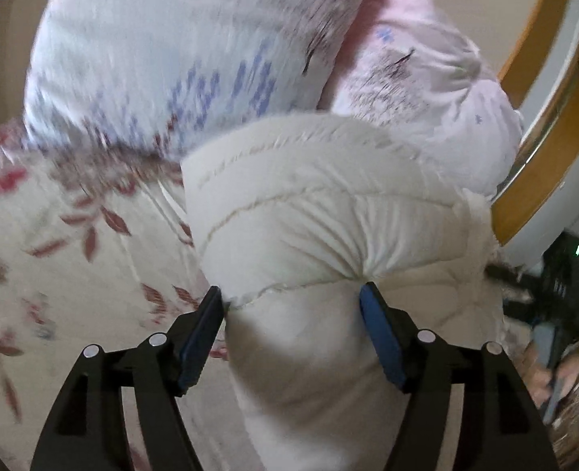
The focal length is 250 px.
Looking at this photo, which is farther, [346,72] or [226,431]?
[346,72]

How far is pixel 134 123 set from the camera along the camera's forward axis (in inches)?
7.70

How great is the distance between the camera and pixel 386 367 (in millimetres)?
76

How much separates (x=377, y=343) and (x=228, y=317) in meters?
0.06

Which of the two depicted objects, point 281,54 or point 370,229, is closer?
point 370,229

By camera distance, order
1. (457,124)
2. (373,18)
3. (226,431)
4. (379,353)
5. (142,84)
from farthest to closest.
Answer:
(457,124)
(373,18)
(142,84)
(226,431)
(379,353)

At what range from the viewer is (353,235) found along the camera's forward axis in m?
0.12

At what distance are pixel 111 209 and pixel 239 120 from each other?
0.15 m

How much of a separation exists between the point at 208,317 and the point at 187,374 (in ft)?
0.09

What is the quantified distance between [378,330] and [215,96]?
235 mm

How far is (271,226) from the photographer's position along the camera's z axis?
118 millimetres

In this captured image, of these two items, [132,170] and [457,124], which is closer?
[132,170]

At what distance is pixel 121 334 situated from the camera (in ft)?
0.44

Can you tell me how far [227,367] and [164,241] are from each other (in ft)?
0.38

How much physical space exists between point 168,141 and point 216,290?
0.19 m

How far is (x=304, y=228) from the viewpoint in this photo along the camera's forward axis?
116 mm

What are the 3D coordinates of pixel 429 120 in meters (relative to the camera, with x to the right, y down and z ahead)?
(0.194, -0.157, 0.277)

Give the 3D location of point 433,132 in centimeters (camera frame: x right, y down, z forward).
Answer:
(20.4, -14.3, 28.5)

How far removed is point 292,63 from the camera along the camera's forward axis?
0.21 m

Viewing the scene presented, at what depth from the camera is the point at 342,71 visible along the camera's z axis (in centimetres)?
25.4

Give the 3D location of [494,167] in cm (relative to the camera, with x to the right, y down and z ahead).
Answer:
(38.6, -12.3, 33.5)

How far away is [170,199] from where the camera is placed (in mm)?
219

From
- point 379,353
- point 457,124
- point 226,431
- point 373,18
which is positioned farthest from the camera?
point 457,124
